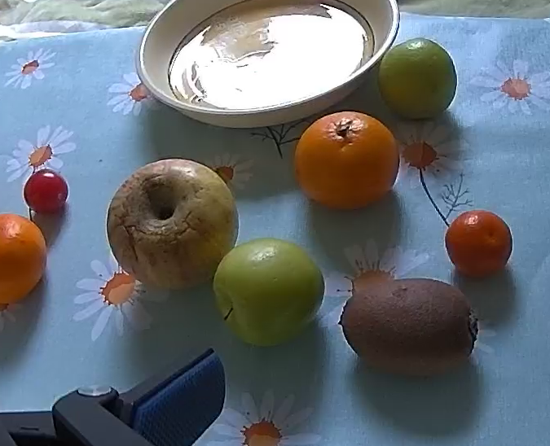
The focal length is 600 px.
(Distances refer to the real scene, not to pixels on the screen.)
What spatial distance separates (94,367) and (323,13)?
328 millimetres

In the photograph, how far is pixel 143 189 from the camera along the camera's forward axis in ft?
1.06

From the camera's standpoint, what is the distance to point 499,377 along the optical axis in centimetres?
28.6

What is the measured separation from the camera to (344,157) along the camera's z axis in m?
0.34

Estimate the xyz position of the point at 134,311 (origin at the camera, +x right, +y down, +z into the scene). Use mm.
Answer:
(-85, 52, 353)

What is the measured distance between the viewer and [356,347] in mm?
295

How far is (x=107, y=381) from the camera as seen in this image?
0.33 m

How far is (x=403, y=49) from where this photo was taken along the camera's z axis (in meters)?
0.38

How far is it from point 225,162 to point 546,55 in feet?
0.84

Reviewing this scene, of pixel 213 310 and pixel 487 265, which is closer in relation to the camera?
pixel 487 265

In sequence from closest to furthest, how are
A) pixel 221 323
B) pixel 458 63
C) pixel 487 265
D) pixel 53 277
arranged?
pixel 487 265 → pixel 221 323 → pixel 53 277 → pixel 458 63

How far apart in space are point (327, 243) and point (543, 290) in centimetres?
12.7

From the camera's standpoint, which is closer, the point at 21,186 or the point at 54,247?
the point at 54,247

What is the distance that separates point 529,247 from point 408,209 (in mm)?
76

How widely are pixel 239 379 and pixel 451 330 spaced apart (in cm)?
11.4

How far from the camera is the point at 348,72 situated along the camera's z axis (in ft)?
1.42

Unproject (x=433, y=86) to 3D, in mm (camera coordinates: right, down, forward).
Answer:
(99, -88, 372)

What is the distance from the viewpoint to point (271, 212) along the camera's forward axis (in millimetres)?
377

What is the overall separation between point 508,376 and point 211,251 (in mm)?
166

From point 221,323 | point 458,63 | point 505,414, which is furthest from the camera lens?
point 458,63

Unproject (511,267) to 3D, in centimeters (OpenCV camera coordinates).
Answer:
(13.1, 2.5, 32.2)

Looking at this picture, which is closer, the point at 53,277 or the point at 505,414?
the point at 505,414

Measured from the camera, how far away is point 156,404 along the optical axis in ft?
0.35
